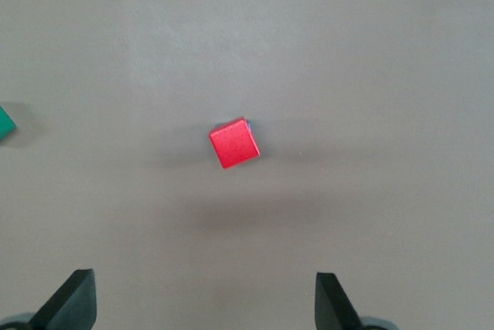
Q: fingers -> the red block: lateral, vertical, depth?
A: 0.015 m to the right; 0.022 m up; 0.318 m forward
